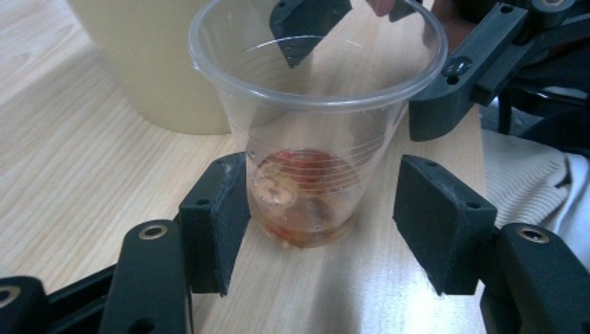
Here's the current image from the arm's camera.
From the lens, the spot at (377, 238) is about 14.5 cm away.
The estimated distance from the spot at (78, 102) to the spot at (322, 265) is 19.9 cm.
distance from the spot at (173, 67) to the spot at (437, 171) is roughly 13.3 cm
